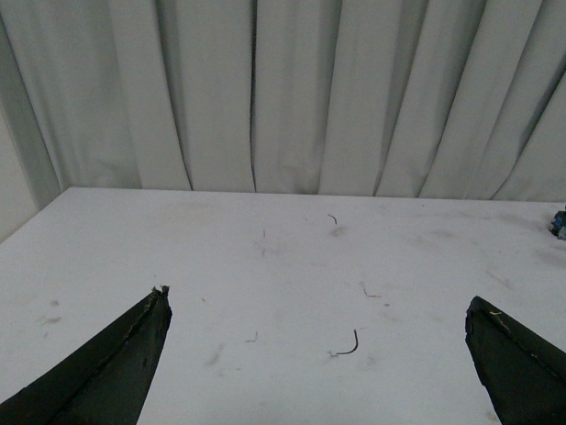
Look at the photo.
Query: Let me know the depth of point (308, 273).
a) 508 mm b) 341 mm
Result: a) 508 mm
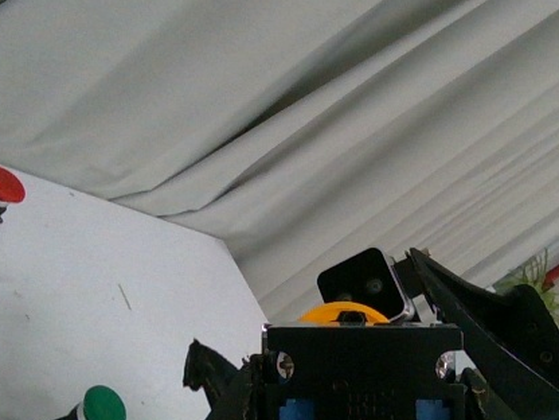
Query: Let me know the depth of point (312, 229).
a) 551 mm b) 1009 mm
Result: b) 1009 mm
